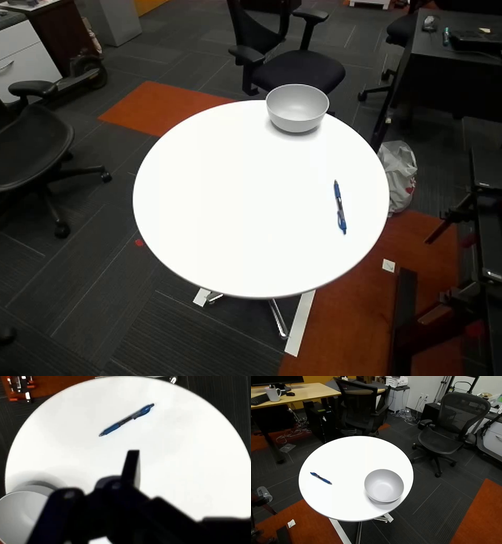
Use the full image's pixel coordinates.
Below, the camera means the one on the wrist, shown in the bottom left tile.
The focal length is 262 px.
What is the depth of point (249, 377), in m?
1.35
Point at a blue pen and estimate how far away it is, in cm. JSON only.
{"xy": [126, 420], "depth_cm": 57.7}
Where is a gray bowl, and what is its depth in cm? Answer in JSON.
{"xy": [14, 516], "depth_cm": 63.7}
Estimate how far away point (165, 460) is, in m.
0.62
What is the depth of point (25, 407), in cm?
133.2
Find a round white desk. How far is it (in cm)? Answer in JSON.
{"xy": [187, 447], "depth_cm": 61.0}
